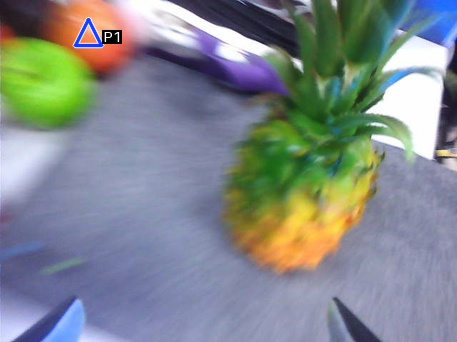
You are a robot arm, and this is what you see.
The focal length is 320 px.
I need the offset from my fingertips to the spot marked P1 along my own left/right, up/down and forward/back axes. Left 13.9cm, up 4.4cm and forward 28.7cm
